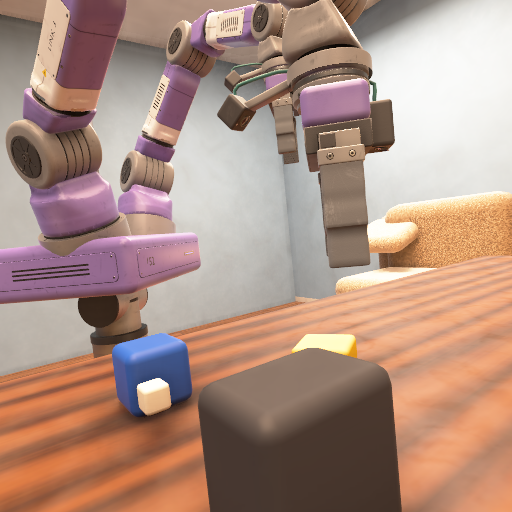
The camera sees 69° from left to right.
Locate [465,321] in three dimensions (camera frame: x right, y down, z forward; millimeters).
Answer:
(245, 76, 436)

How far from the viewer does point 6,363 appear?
291.9cm

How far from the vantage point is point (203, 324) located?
3914 millimetres

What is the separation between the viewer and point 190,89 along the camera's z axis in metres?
0.891

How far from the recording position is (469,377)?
28.9cm

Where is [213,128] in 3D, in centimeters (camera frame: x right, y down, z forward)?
(-45.5, -136.6, 399.9)

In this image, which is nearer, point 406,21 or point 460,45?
point 460,45

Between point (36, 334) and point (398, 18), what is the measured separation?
3983 mm

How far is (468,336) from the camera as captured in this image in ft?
1.256

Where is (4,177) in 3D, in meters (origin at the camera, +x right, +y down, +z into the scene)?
(-1.968, -0.614, 2.920)

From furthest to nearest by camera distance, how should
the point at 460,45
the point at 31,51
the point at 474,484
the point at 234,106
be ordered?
the point at 31,51 → the point at 460,45 → the point at 234,106 → the point at 474,484

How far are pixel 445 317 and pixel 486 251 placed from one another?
200.5 centimetres

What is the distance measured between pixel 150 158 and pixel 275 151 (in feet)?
12.189

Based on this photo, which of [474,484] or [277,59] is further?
[277,59]

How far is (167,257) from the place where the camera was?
767 mm

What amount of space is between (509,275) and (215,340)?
575 mm

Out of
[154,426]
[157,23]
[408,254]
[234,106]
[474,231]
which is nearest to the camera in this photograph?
[154,426]

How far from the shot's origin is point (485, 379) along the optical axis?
283mm

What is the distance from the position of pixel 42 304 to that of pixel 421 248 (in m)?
2.942

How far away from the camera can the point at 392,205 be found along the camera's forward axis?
3397mm

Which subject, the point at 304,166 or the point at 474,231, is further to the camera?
the point at 304,166

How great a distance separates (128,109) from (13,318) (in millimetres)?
2066

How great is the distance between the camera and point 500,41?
2.567m
